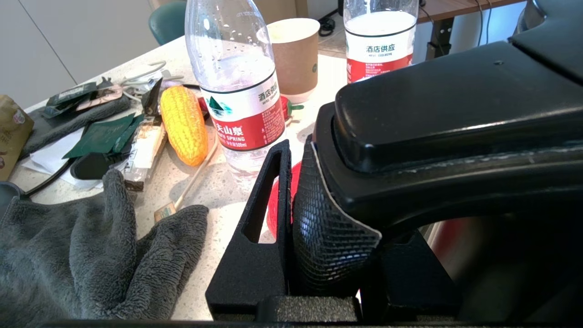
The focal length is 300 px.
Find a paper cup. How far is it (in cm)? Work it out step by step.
Pixel: (294, 54)
Edges: (292, 18), (307, 96)
Apparent span = sqrt((307 - 292)**2 + (96 - 18)**2) = 79 px
Real span ~ 10.6 cm
Depth = focal length * real span / apparent span = 300 * 10.6 / 79 = 40.3 cm
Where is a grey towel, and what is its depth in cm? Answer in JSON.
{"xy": [91, 255], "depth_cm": 22.6}
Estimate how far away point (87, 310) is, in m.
0.19
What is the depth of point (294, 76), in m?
0.40
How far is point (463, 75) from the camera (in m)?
0.07
